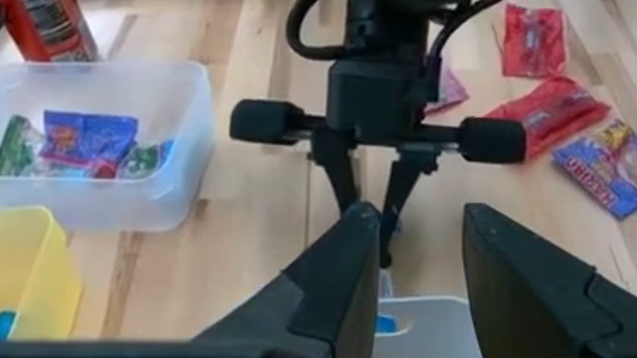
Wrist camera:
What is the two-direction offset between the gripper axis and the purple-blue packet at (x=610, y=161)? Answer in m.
Right by 0.176 meters, down by 0.114 meters.
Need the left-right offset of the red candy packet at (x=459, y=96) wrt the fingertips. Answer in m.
Right by 0.067 meters.
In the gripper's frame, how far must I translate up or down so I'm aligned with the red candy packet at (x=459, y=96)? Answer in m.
Down by 0.086 meters.
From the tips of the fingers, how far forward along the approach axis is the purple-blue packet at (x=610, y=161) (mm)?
300 millimeters.
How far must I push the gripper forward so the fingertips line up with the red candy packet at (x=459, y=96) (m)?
0.380 meters.
